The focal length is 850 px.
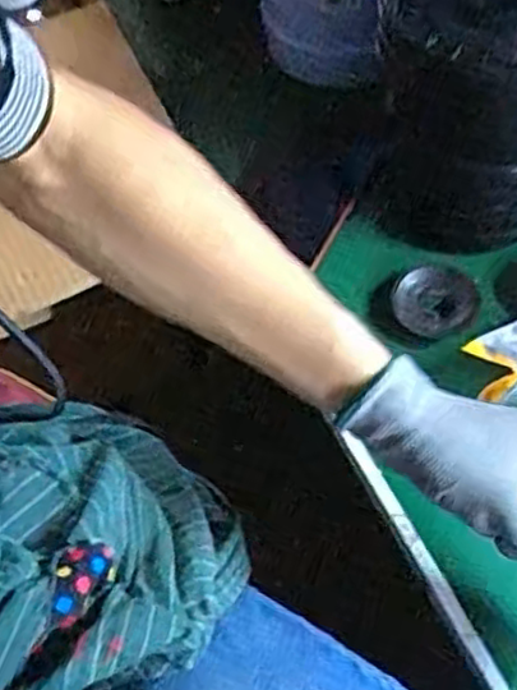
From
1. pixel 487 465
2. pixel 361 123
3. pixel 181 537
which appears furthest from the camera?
pixel 361 123

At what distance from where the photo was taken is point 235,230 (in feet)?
1.352

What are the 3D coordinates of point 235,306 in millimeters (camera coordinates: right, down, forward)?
(-11, -18, 414)

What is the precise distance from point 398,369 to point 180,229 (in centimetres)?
12.4

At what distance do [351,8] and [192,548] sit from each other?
1.364 ft

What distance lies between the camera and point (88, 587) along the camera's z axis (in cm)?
41.5

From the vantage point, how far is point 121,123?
39.7 centimetres

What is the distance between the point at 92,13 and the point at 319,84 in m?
0.194

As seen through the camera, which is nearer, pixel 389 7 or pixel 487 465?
pixel 487 465

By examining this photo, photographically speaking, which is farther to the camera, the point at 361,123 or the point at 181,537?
the point at 361,123

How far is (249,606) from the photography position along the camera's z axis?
46.2 centimetres

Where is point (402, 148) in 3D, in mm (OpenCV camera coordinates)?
(110, -146, 655)

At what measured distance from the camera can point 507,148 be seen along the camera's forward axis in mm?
564

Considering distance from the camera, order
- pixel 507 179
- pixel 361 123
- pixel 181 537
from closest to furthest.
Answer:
pixel 181 537 → pixel 507 179 → pixel 361 123

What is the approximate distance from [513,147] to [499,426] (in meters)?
0.227

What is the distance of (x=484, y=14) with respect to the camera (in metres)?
0.561

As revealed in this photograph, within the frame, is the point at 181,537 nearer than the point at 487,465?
No

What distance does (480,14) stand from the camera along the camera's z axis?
56.5 cm

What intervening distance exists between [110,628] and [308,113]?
467 mm

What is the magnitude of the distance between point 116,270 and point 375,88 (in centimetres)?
33.6

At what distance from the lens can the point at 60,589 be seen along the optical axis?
0.410 metres

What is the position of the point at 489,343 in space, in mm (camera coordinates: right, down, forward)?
(150, 0, 551)

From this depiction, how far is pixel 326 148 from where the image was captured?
70.9cm
